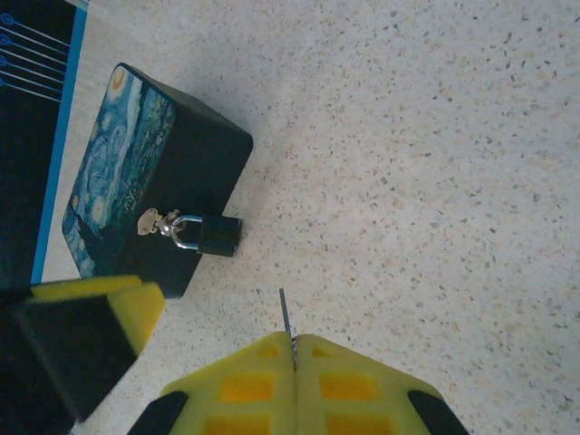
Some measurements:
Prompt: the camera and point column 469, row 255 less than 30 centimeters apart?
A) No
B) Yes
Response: B

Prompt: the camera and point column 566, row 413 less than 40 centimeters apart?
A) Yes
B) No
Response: A

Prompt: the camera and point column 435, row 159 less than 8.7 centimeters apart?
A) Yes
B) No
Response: B

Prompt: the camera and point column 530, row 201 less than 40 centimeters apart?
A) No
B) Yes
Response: B

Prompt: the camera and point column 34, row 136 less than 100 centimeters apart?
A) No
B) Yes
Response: B

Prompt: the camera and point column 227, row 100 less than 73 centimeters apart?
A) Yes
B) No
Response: A

